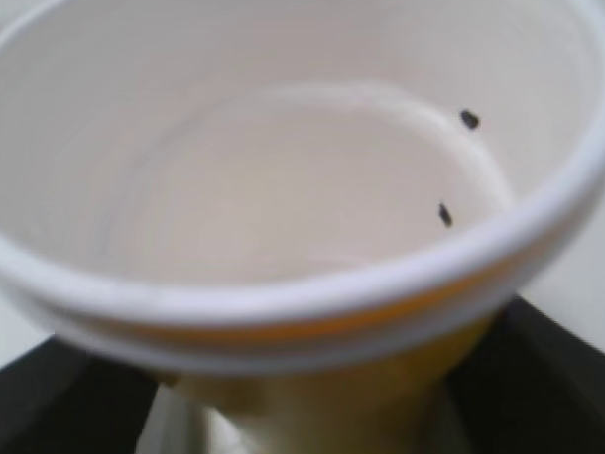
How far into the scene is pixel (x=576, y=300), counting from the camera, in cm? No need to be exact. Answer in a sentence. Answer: It's 11 centimetres away.
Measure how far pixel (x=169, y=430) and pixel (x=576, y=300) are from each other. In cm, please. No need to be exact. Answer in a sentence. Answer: They're about 10 centimetres apart.
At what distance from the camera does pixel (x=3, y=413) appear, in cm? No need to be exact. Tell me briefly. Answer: Roughly 7 centimetres.
